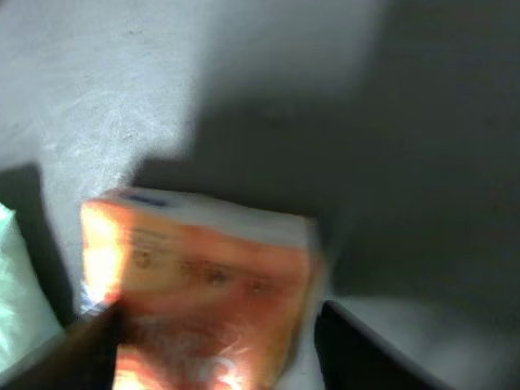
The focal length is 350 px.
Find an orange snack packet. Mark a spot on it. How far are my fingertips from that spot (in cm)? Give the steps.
Where the fingertips would meet: at (212, 320), depth ~ 9.5 cm
Orange snack packet: at (205, 263), depth ~ 7.6 cm
Ahead = object depth - fingertip depth = 7.6 - 9.5 = -1.9 cm
Right of the fingertips ~ -0.1 cm
Down from the fingertips ~ -1.9 cm
Straight-line distance = sqrt(ahead**2 + right**2 + down**2) = sqrt((-1.9)**2 + (-0.1)**2 + (-1.9)**2) = 2.7 cm
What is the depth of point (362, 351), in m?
0.068
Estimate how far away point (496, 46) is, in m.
0.081
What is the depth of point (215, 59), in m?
0.087
